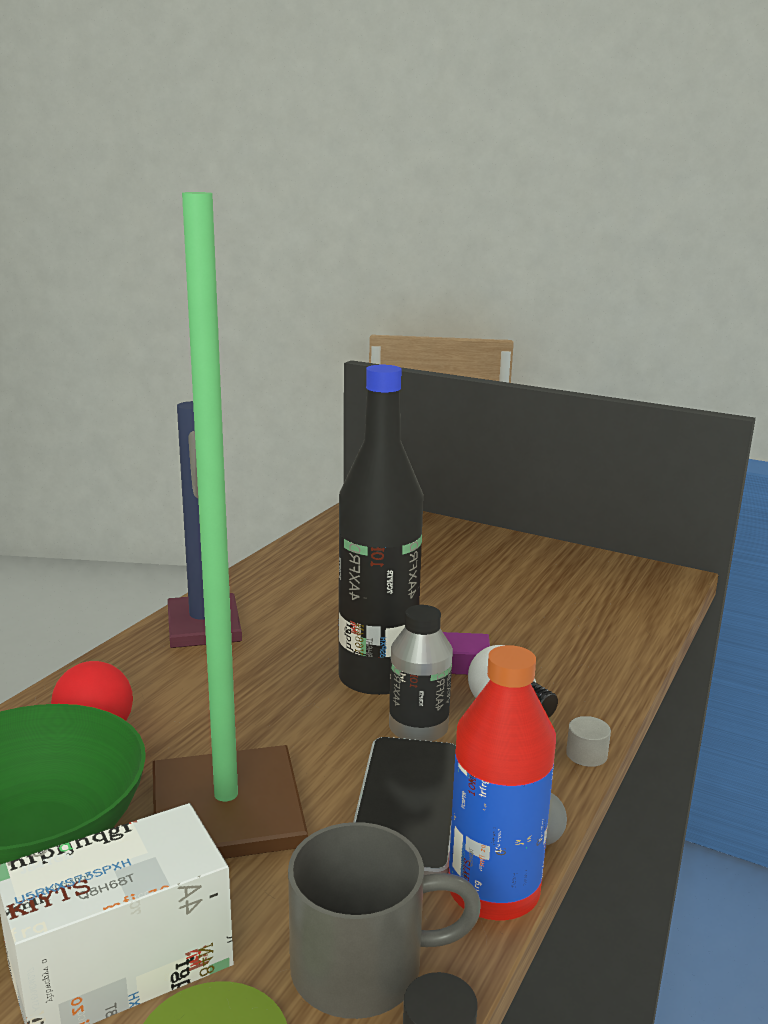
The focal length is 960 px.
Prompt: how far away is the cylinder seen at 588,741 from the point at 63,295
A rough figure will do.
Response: Approx. 266 centimetres.

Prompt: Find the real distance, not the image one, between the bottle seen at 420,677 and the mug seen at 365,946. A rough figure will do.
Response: Approx. 28 centimetres.

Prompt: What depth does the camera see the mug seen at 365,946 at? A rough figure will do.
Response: Approx. 55 centimetres.

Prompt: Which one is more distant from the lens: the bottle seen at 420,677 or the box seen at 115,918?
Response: The bottle.

